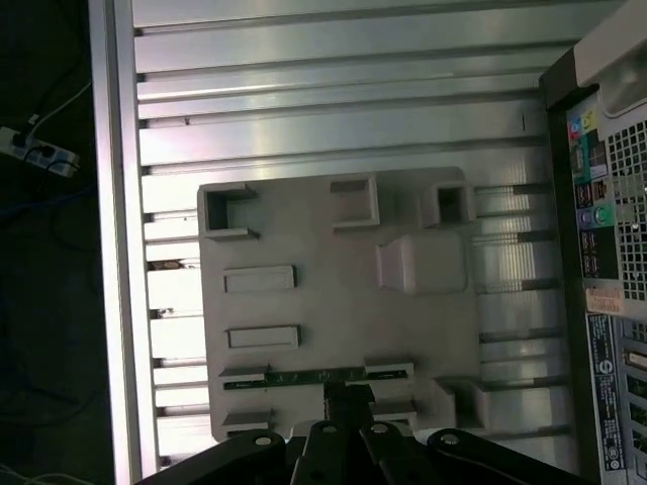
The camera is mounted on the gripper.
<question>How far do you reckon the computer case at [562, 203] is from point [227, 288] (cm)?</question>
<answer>26.9 centimeters</answer>
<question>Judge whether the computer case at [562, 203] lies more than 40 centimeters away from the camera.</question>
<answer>no</answer>
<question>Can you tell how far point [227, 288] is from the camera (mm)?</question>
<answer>312 millimeters</answer>
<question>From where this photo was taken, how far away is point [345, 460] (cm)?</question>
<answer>9.6 centimeters</answer>
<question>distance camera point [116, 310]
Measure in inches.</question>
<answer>12.9 inches</answer>
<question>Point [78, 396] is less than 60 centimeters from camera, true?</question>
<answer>no</answer>
